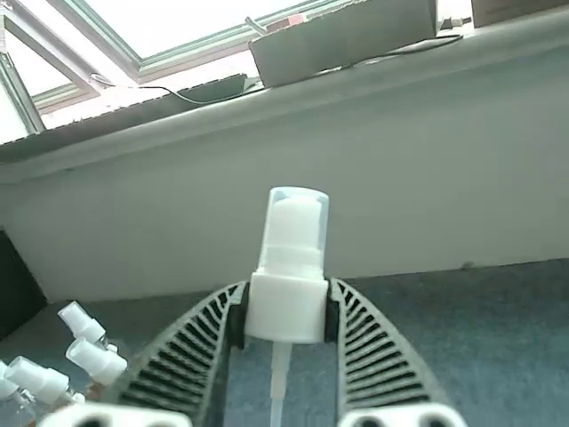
What's the distance between the spot at pixel (x=22, y=39) and the spot at pixel (x=437, y=233) in m? Digits only. 0.915
which of the spot at pixel (x=167, y=150) and the spot at pixel (x=252, y=312) does the camera see from farther away spot at pixel (x=167, y=150)
Let me know the depth of the spot at pixel (x=117, y=273). Answer in m. Digits only. 0.670
Need the closer of the spot at pixel (x=437, y=233) and the spot at pixel (x=22, y=39) to the camera. spot at pixel (x=437, y=233)
What's the camera depth reading for the spot at pixel (x=488, y=92) in m? Digits only. 0.397
I'd like the distance from the camera to the spot at pixel (x=307, y=310). Answer in m. Digits only. 0.119
Please determine how far apart the spot at pixel (x=488, y=92) and the spot at pixel (x=252, y=312) are. Answer in m. Digits only. 0.375
